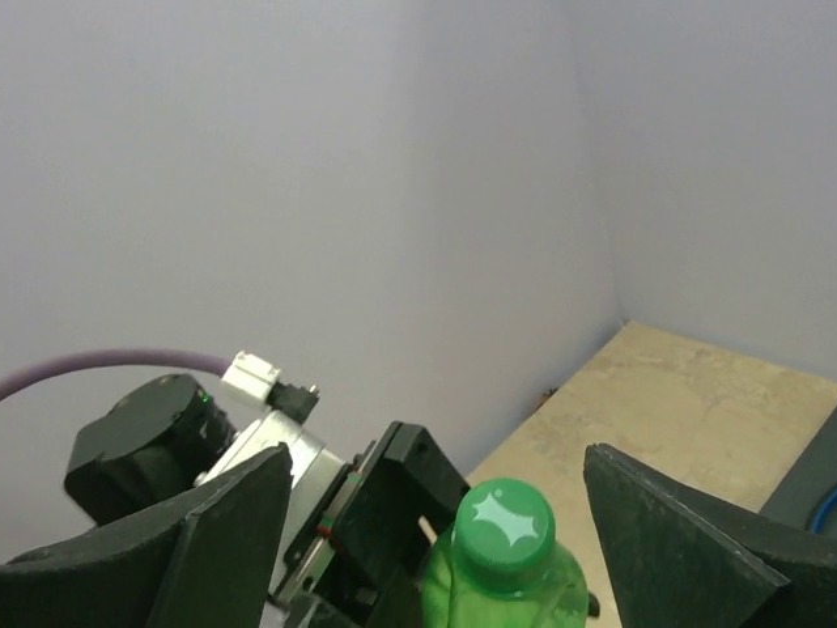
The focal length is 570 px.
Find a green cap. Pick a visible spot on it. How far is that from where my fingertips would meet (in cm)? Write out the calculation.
Where the fingertips would meet: pixel (437, 460), depth ≈ 14.6 cm
Green cap: pixel (504, 530), depth ≈ 16.5 cm
Forward = object depth − fingertip depth = 16.5 − 14.6 = 1.9 cm
Right of the fingertips ≈ 1.9 cm
Down from the fingertips ≈ 2.5 cm
Distance = √(forward² + right² + down²) = √(1.9² + 1.9² + 2.5²) = 3.7 cm
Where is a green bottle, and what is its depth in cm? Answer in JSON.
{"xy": [504, 575], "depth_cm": 16.2}
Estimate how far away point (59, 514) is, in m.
0.567
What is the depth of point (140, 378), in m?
0.578
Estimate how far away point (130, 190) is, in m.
0.529
